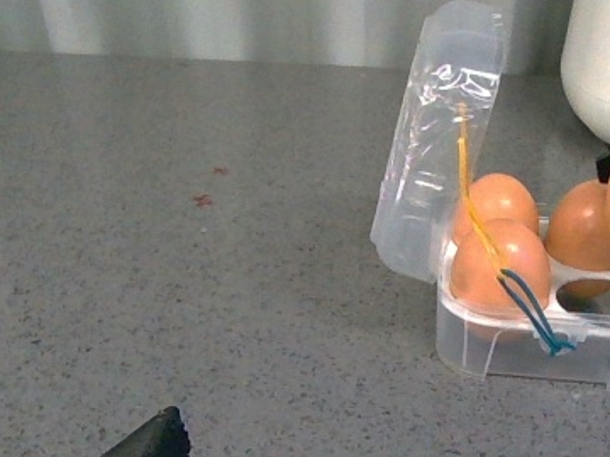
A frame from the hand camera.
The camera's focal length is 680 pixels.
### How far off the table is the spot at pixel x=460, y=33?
Its height is 13.9 centimetres.

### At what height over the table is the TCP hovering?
I'd estimate 11.0 centimetres.

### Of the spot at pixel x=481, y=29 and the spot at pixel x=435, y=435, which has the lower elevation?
It's the spot at pixel x=435, y=435.

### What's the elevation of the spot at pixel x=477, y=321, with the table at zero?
It's 3.3 centimetres up.

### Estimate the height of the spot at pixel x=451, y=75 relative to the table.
Its height is 12.6 centimetres.

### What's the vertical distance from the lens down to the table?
The camera is at 18.1 centimetres.

